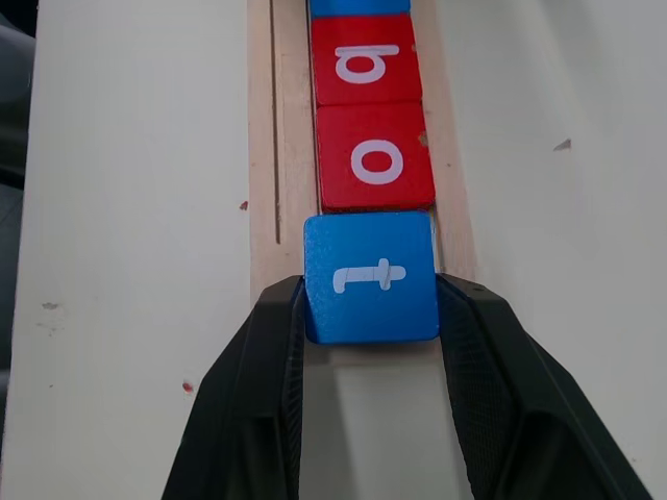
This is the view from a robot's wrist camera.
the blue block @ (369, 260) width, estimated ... 3 cm
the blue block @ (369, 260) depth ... 10 cm
